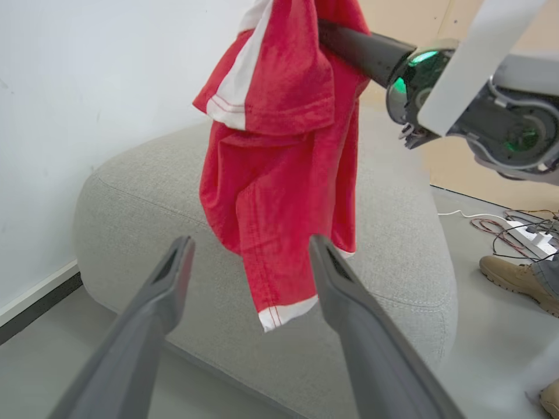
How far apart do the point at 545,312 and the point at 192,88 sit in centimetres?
118.8

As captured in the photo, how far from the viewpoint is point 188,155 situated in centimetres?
43.1

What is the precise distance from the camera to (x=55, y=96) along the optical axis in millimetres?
410

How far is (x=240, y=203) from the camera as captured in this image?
0.23 m

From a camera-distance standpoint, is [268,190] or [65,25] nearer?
[268,190]

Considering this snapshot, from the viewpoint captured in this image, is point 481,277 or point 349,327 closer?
point 349,327

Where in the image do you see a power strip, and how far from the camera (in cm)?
[529, 230], 129.4 cm

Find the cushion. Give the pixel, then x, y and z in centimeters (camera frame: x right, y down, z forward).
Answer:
(394,232), at (14.7, 3.0, 38.5)

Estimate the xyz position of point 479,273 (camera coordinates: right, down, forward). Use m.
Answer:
(0.648, 0.209, 0.978)

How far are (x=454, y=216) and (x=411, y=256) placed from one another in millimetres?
1120

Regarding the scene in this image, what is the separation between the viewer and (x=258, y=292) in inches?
9.42

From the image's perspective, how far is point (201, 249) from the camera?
0.34 m

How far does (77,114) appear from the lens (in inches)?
17.98

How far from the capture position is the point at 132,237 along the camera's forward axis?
0.35 meters

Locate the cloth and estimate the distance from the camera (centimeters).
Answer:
[278,163], 22.3 centimeters

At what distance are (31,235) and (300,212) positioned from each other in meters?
0.49

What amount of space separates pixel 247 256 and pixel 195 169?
0.21 m

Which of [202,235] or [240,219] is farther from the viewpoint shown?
[202,235]

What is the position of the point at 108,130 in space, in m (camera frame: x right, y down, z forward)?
(-0.342, -0.159, 0.533)

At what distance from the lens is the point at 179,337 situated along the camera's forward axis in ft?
1.31
